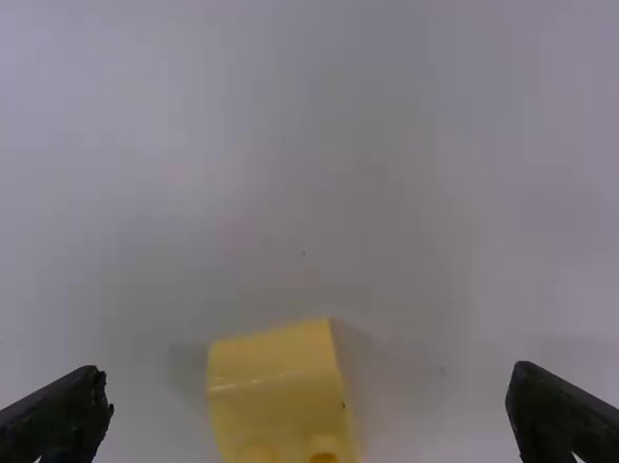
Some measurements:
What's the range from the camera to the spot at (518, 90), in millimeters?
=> Somewhere near 93 millimeters.
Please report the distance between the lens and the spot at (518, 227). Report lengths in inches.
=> 4.0 inches from the camera.
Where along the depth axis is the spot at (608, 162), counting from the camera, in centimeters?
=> Somewhere near 9.8 centimeters.
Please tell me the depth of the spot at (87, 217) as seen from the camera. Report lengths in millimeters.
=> Approximately 99 millimeters.
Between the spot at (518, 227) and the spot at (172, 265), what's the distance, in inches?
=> approx 3.4 inches
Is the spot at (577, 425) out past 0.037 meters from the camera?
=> yes
